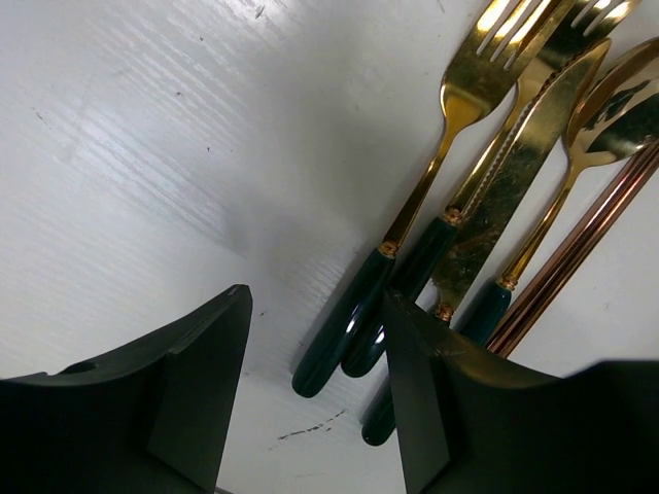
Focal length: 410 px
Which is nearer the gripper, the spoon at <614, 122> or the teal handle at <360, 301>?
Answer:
The teal handle
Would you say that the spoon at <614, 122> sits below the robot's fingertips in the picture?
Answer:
No
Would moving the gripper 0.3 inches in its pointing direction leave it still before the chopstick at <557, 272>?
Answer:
Yes
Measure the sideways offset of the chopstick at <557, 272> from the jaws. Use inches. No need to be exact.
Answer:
4 inches to the right
